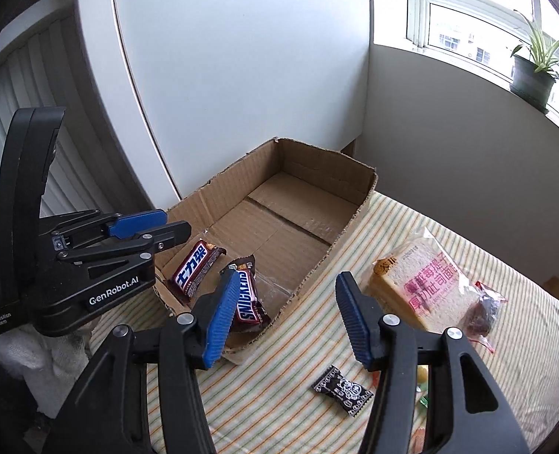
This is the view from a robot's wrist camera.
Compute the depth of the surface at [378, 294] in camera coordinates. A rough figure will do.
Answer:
~211 mm
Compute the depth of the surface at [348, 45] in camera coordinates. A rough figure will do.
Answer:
~396 mm
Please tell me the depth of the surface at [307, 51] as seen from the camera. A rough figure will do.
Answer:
~329 mm
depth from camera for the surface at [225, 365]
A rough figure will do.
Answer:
~185 mm
